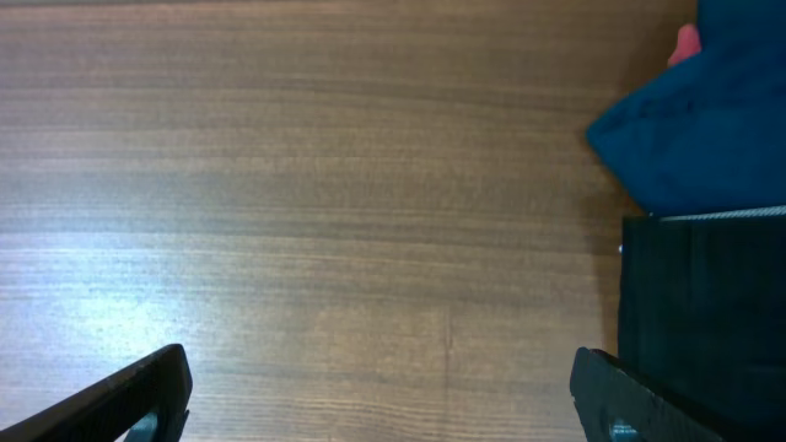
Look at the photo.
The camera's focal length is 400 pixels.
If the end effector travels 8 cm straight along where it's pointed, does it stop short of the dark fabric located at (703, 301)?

Yes.

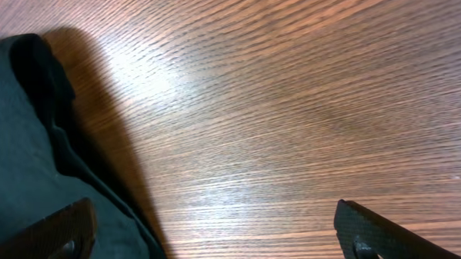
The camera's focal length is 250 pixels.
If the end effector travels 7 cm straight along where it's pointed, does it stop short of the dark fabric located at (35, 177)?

Yes.

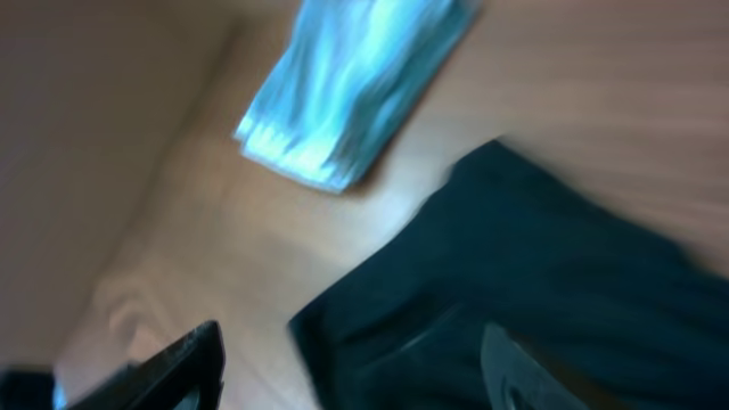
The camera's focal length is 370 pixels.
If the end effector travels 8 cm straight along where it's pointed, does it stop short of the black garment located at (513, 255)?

Yes.

